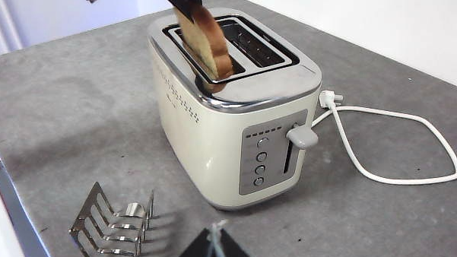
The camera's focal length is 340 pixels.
How far apart sideways are the gripper tips and the rack at [115, 231], and in what direction, in centimeters?
=> 13.4 cm to the left.
How far must the jaws travel forward to reach the level of the rack at [115, 231], in centimeters?
=> 27.0 cm.
